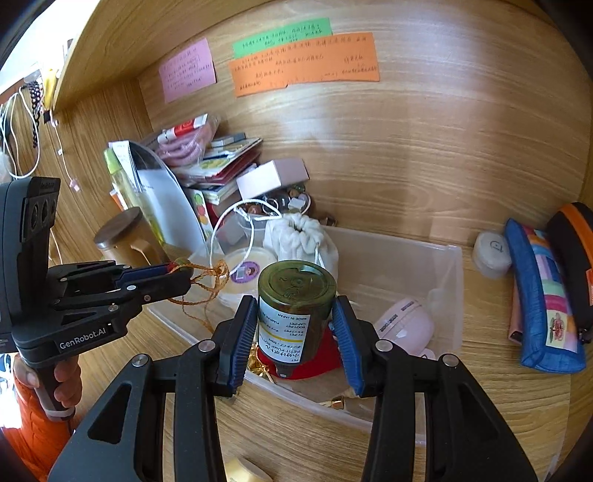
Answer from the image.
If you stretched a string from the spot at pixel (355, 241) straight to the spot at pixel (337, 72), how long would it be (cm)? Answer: 20.3 cm
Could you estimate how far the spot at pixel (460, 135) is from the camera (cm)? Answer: 18.9 cm
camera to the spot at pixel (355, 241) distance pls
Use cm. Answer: 21.8 cm
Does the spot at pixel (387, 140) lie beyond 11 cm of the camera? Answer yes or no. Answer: yes
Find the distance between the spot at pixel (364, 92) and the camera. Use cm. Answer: 21.5 cm
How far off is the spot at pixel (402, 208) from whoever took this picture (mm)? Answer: 289 mm
